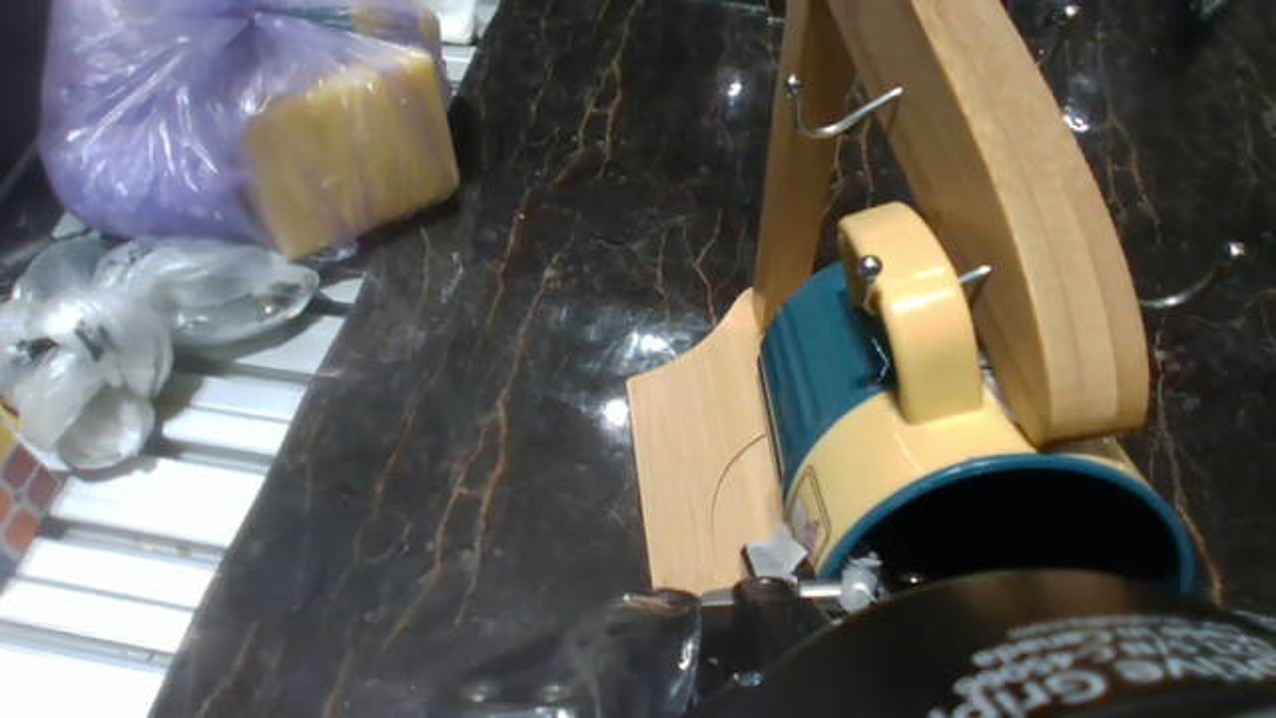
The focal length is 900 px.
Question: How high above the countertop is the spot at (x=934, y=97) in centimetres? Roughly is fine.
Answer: 21

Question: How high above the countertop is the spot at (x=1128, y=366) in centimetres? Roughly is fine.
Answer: 20

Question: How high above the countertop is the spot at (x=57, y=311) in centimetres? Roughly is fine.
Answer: 6

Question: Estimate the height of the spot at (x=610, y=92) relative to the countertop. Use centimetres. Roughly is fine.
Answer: 0

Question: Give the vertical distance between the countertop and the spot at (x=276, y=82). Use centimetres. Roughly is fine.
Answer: 10

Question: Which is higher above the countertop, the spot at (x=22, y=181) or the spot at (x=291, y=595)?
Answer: spot at (x=22, y=181)

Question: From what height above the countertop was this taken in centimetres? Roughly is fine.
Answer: 34

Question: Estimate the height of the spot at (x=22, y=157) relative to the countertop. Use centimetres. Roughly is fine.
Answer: 5

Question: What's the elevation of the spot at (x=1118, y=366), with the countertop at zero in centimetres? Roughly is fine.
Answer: 20

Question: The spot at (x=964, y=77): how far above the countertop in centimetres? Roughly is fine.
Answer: 22

